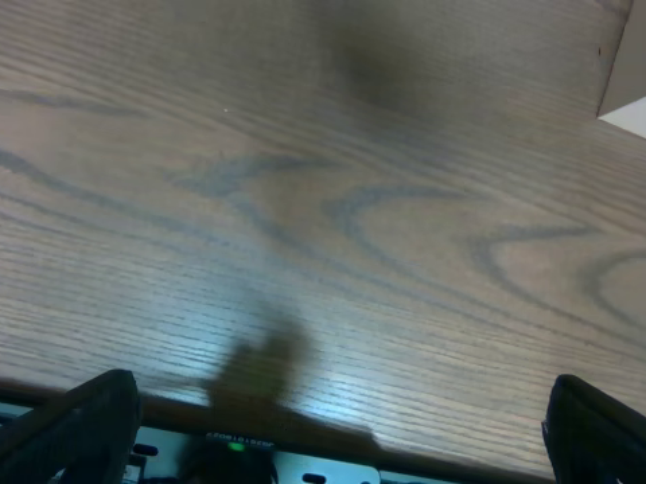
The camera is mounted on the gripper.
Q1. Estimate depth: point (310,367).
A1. Estimated at 0.318 meters.

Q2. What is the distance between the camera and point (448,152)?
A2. It's about 0.333 meters away.

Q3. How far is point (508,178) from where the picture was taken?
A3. Roughly 0.336 meters.

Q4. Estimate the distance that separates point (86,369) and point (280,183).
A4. roughly 0.186 meters

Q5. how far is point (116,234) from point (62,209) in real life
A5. They're about 0.040 meters apart.

